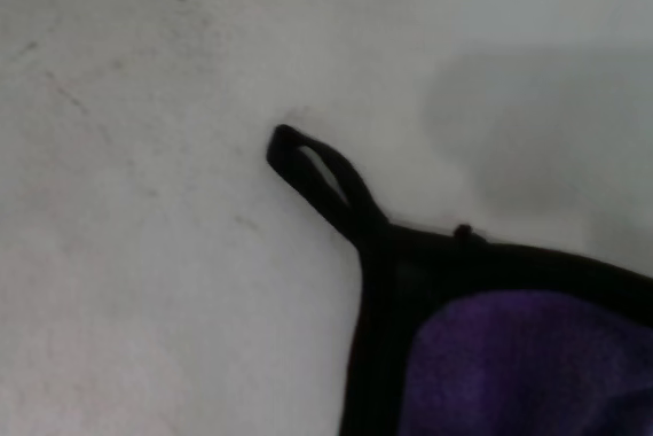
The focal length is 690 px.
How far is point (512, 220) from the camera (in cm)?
23.9
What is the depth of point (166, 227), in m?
0.217
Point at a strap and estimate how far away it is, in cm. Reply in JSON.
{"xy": [351, 209], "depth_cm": 22.8}
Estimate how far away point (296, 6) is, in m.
0.235
